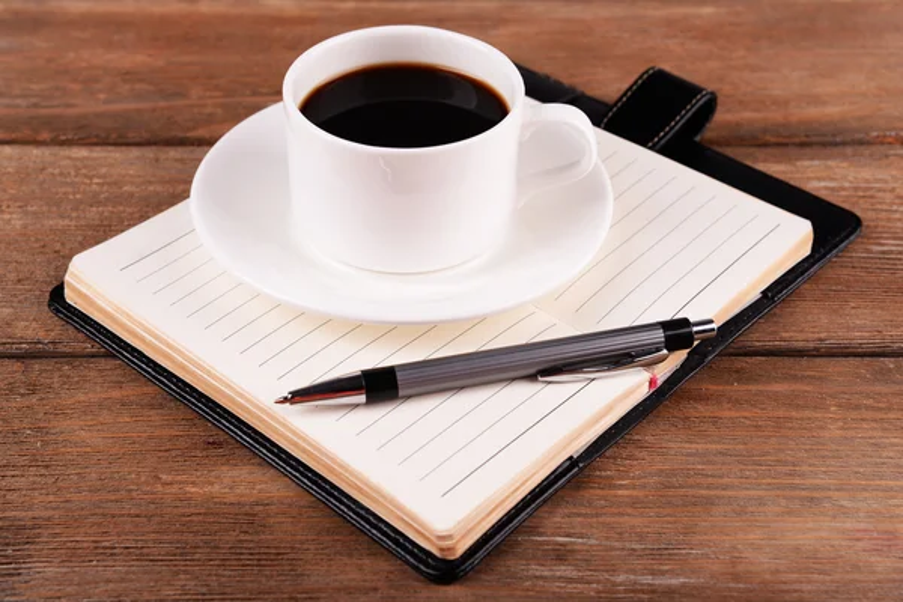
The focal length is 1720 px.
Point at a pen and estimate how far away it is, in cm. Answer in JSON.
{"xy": [513, 363], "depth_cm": 51.9}
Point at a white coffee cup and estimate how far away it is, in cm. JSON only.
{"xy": [419, 179], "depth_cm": 53.0}
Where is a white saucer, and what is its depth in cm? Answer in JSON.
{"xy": [366, 295], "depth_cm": 54.0}
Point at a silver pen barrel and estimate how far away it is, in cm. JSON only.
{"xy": [522, 360], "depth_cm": 51.9}
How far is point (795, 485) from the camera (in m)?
0.513
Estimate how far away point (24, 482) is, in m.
0.509
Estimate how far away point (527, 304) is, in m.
0.543
